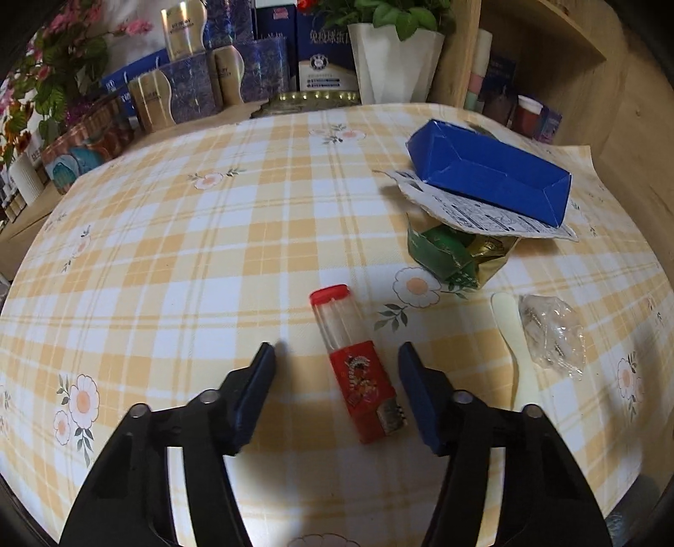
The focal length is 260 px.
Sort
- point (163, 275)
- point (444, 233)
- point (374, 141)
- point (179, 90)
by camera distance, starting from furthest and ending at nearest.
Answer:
1. point (179, 90)
2. point (374, 141)
3. point (163, 275)
4. point (444, 233)

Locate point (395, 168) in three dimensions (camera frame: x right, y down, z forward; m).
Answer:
(0.060, -0.112, 0.237)

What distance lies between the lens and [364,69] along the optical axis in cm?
34.5

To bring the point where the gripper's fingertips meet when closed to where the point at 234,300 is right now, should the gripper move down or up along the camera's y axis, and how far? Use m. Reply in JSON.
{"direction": "up", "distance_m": 0.022}

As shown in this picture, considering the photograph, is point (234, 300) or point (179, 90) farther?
point (179, 90)

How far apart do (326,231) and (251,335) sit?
88mm

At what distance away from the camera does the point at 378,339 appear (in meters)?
0.134

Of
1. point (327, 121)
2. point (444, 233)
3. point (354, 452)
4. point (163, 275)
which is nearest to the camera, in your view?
point (354, 452)

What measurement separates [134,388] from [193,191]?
0.609 feet

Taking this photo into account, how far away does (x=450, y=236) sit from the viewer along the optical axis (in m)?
0.126

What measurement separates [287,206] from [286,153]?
0.096 m

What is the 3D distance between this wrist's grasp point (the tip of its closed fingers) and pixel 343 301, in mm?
25

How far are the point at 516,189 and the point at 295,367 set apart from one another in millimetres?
177

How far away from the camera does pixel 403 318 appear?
0.464 ft

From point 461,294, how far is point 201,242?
185 mm

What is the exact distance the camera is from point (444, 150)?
5.61 inches

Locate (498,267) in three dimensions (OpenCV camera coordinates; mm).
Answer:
(106, -8, 144)

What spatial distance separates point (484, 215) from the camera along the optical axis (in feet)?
0.442

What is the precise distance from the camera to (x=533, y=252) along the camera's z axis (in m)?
0.177

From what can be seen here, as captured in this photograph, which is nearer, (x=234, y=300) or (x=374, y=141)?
(x=234, y=300)

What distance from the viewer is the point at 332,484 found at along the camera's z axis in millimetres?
90

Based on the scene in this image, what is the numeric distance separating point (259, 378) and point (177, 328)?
77 millimetres

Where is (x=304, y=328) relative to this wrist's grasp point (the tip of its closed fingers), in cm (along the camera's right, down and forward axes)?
(-1.6, -0.8, 0.7)

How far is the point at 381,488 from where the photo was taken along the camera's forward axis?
8.8 cm

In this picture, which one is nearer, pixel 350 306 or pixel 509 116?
pixel 350 306

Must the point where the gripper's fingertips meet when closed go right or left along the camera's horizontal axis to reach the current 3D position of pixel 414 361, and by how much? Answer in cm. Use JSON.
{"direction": "right", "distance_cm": 3.2}

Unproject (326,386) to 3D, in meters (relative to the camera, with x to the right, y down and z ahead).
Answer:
(-0.004, 0.052, 0.119)
